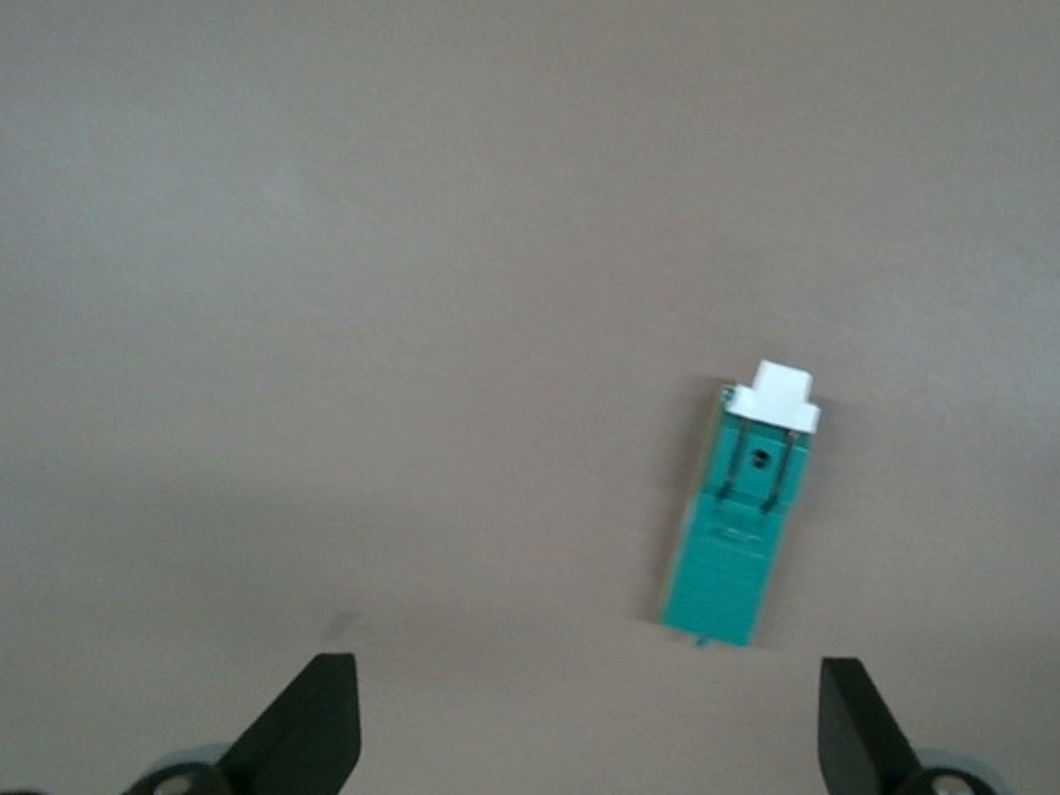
How wide is the load switch, for grasping purposes in metres? 0.044 meters
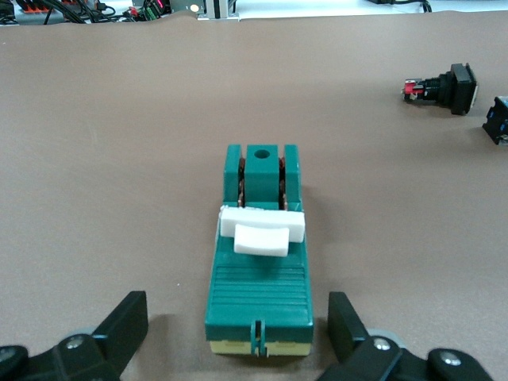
How wide is the white lever, for grasping purposes in metres? 0.012 meters
